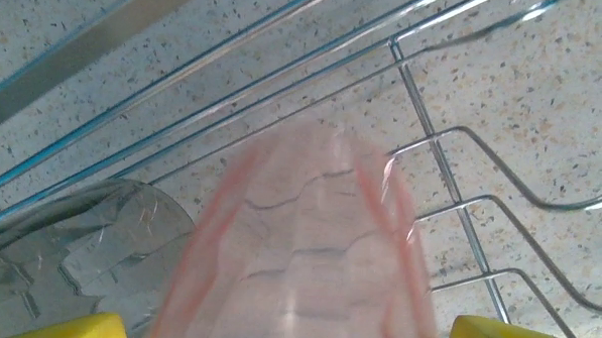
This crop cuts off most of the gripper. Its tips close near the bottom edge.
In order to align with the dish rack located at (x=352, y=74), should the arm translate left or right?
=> right
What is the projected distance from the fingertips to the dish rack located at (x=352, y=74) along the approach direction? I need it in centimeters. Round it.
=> 12 cm
